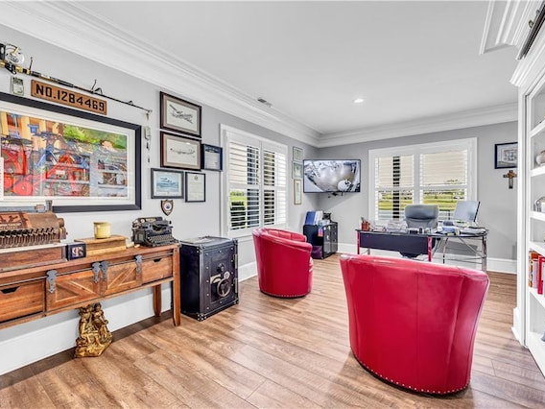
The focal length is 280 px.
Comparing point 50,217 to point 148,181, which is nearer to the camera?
point 50,217

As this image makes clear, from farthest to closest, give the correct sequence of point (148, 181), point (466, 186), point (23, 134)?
point (466, 186), point (148, 181), point (23, 134)

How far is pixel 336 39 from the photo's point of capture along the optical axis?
2514 millimetres

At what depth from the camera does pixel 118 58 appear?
100 inches

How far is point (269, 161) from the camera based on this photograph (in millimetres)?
4828

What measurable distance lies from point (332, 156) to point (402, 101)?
2226mm

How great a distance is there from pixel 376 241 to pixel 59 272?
12.0 feet

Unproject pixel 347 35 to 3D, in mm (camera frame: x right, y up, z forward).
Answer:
(643, 1449, 2443)

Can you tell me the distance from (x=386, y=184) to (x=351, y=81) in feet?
9.17

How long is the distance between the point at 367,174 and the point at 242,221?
2.98 meters

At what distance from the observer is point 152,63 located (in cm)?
276

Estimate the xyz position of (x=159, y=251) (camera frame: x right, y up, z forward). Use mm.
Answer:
(-1007, -415, 2513)

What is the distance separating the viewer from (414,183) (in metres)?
5.31

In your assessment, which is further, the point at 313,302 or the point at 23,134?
the point at 313,302

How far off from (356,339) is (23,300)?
218 centimetres

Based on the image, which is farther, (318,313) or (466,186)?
(466,186)

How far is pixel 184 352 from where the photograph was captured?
2.20m

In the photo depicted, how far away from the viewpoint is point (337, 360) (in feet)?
6.94

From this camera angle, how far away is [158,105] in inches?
116

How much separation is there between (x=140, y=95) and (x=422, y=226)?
13.4 feet

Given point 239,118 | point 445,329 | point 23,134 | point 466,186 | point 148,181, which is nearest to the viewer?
point 445,329

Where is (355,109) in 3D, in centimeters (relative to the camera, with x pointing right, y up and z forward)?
(131, 149, 451)

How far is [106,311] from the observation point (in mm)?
2515
